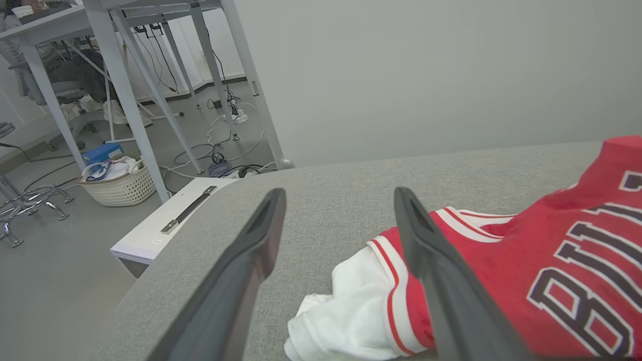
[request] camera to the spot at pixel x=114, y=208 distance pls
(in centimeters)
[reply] 128.4
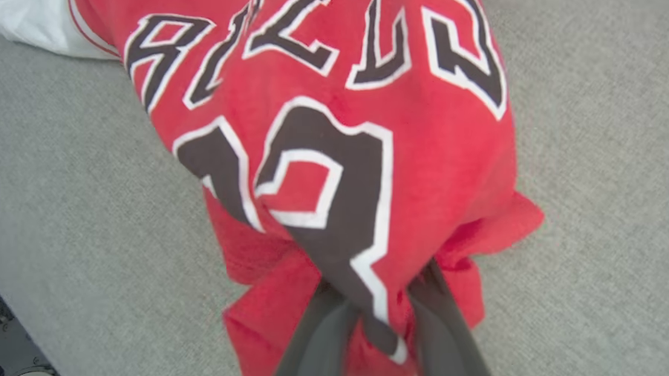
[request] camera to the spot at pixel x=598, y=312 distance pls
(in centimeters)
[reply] 15.0
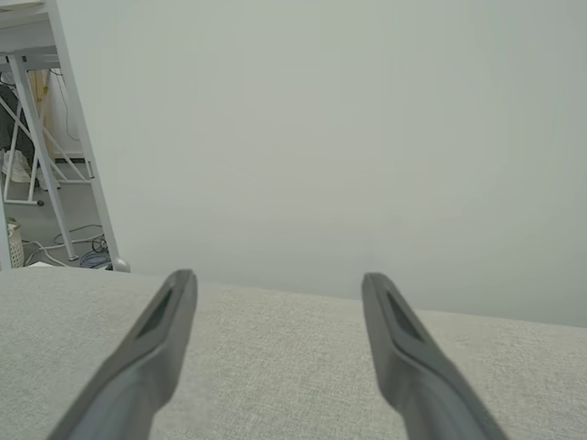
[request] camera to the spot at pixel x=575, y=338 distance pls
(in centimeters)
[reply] 39.1
